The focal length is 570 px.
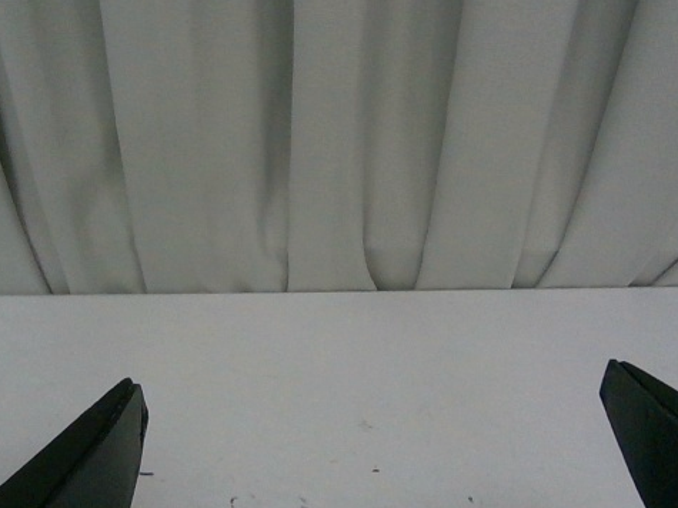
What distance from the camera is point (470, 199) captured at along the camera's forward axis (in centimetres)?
50.9

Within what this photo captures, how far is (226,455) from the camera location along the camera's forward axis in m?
0.410

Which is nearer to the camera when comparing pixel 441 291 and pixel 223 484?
pixel 223 484

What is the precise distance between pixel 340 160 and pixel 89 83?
0.214 metres

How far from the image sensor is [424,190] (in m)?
0.522

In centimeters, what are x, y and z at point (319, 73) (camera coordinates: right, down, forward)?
(-1.5, -13.5, 42.4)

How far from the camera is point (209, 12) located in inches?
15.97

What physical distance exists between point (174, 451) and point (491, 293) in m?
0.353

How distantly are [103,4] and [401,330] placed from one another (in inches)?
14.57

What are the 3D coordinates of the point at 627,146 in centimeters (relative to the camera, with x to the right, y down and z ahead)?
(23.5, -8.8, 47.7)

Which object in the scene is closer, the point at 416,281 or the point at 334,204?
the point at 334,204

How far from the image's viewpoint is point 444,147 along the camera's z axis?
0.477m

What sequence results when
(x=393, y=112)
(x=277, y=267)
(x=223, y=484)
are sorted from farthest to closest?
(x=277, y=267) → (x=393, y=112) → (x=223, y=484)

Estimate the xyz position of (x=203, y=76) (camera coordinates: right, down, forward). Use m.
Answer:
(-0.105, -0.138, 0.434)

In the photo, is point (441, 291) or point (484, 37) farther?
point (441, 291)

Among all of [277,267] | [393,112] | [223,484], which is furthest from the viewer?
[277,267]

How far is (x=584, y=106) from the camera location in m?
0.474

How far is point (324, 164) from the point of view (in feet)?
1.563

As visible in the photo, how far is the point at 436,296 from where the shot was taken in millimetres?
596

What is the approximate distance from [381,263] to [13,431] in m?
0.355

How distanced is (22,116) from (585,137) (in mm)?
469

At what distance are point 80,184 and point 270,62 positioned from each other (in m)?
0.211

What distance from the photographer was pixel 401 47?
442 mm
